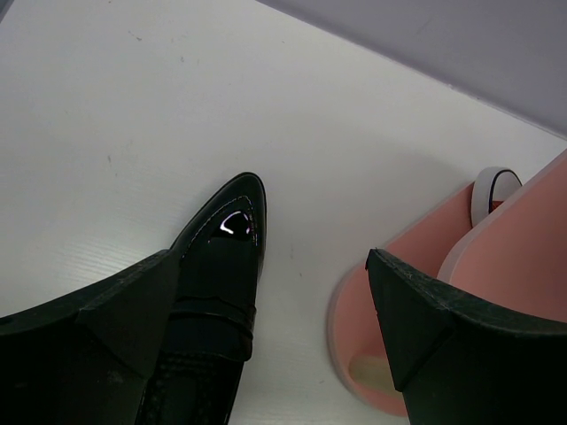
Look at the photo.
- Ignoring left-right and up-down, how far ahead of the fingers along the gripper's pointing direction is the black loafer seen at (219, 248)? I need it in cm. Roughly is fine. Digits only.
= 9
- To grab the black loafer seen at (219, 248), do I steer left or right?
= left
